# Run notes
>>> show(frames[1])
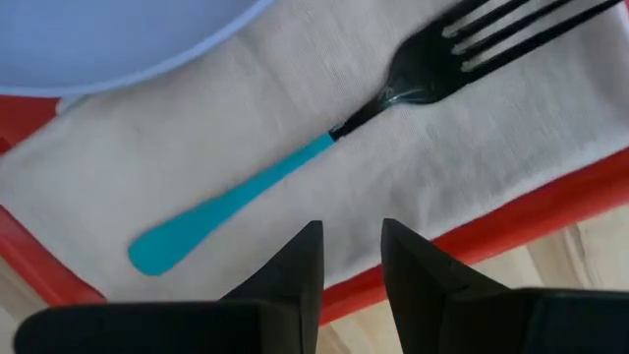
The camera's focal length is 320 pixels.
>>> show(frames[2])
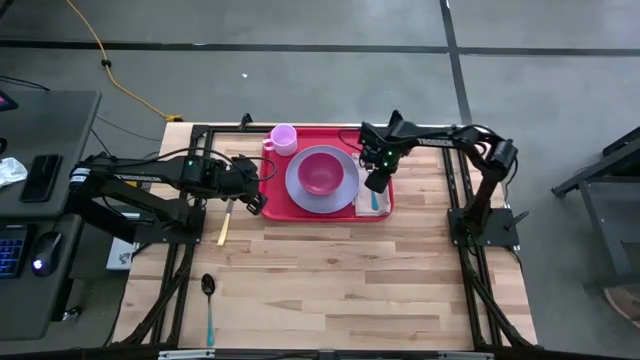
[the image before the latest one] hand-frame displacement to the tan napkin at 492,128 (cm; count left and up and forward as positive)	-5.4, 3.2, 2.2
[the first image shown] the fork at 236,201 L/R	left
